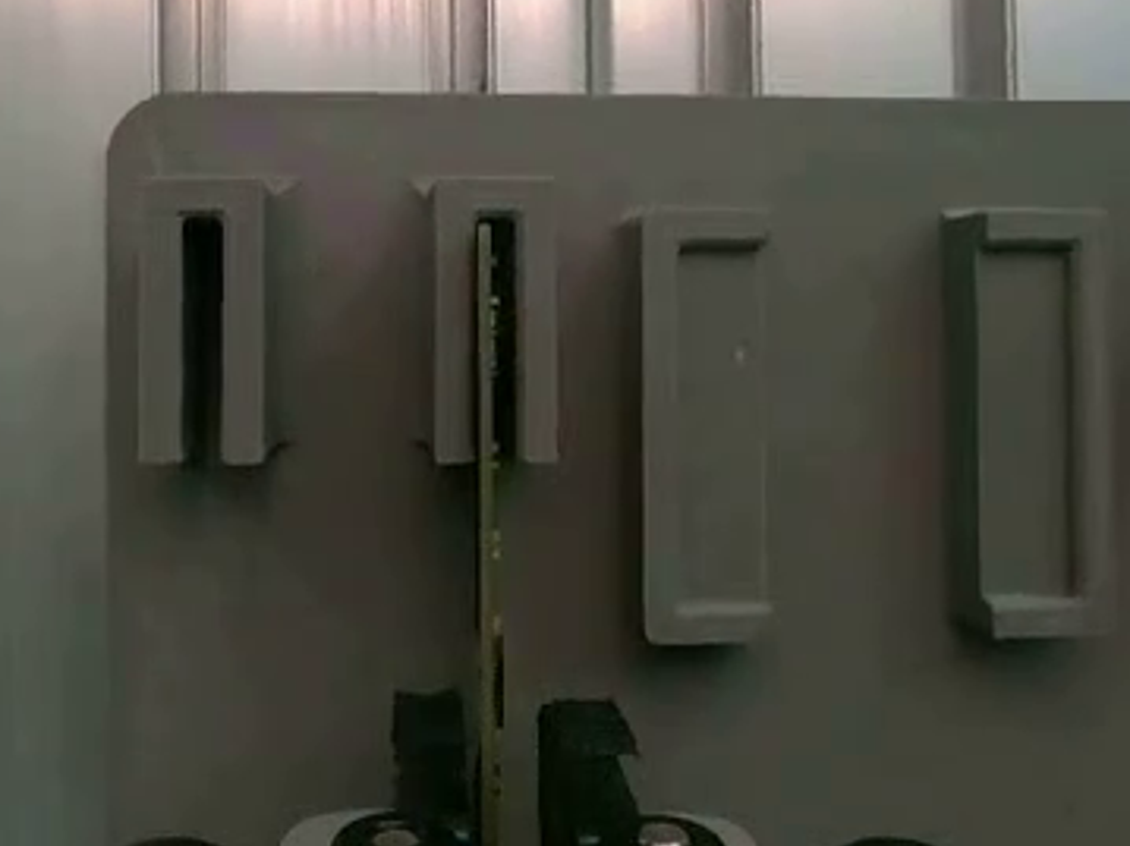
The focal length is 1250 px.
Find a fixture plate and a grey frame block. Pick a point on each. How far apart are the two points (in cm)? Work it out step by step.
Fixture plate: at (306, 599), depth ≈ 17.4 cm
Grey frame block: at (709, 423), depth ≈ 16.9 cm
Difference across the image ≈ 6.0 cm
Depth difference = 17.4 - 16.9 = 0.5 cm
Total distance = √(difference across the image² + depth difference²) = √(6.0² + 0.5²) = 6.0 cm
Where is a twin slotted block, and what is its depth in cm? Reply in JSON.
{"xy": [152, 328], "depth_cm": 15.6}
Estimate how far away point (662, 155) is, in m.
0.178
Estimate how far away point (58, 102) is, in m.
0.182
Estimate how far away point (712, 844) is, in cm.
10.9
